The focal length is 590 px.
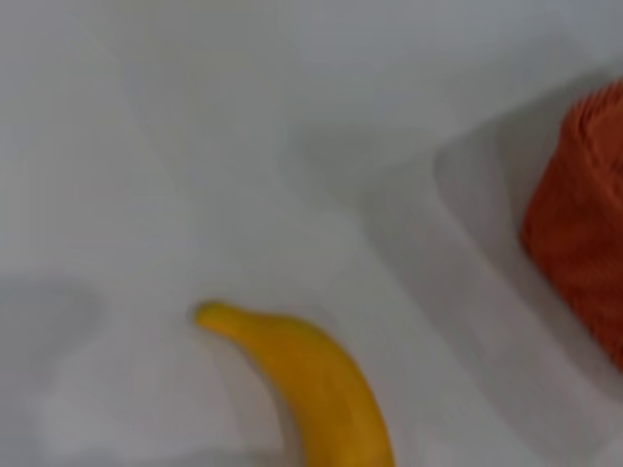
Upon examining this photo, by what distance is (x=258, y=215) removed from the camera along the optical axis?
1.052 ft

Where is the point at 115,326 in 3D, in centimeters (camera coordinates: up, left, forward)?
(-4.3, 8.9, 28.1)

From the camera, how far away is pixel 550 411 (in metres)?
0.322

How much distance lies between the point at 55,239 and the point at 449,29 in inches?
11.62

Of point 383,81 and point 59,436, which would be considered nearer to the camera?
point 59,436

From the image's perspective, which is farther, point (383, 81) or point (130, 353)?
point (383, 81)

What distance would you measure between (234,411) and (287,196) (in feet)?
0.388

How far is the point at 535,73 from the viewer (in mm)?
425

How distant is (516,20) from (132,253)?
329 mm

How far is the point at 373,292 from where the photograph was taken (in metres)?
0.321

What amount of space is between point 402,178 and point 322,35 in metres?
0.109

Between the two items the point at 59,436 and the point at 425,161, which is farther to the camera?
the point at 425,161

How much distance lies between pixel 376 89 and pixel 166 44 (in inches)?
5.12

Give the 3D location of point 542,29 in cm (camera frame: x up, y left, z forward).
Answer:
(15.4, -17.7, 44.7)

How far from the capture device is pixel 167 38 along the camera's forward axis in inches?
13.74

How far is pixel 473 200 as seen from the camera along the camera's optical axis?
36.4cm

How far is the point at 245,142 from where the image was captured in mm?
336

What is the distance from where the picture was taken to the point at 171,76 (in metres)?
0.340

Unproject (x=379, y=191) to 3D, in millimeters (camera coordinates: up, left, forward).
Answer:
(26, -43, 347)

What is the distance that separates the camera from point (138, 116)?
32.5 cm
